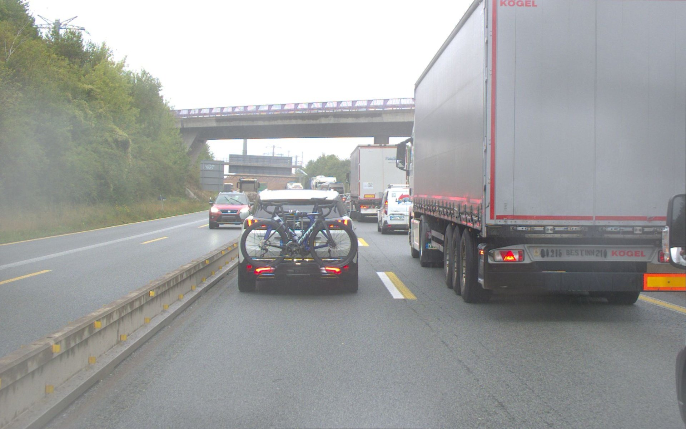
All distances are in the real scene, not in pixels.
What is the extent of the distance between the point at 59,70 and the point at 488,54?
197 feet

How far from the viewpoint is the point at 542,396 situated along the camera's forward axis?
9238 millimetres

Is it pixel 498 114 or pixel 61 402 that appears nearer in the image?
pixel 61 402

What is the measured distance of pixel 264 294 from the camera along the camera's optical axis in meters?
17.0

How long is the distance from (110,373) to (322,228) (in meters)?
7.53

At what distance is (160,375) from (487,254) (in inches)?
202

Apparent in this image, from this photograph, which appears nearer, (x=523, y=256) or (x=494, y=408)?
(x=494, y=408)

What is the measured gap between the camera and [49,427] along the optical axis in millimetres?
6712

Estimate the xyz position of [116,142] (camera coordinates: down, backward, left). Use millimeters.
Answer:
(-3828, -69486, 12720)

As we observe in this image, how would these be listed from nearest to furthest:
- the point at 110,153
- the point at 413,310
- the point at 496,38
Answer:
the point at 496,38 < the point at 413,310 < the point at 110,153

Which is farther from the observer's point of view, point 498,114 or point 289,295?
point 289,295

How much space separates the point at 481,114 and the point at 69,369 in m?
6.96

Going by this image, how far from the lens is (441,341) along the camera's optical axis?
12.7 metres

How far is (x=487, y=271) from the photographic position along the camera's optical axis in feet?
46.3

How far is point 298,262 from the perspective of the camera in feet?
57.5

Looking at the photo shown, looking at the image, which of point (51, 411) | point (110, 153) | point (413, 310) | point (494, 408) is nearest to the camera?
point (51, 411)

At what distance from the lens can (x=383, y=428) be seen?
7.95m

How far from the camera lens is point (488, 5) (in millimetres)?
13966

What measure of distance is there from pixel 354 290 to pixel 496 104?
17.0ft

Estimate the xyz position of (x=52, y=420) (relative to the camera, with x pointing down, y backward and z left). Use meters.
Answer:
(1.31, -7.68, 1.81)

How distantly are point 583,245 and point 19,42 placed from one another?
2248 inches

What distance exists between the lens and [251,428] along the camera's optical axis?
7.99 metres

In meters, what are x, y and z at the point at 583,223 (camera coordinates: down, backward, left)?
(0.15, -13.94, -2.76)
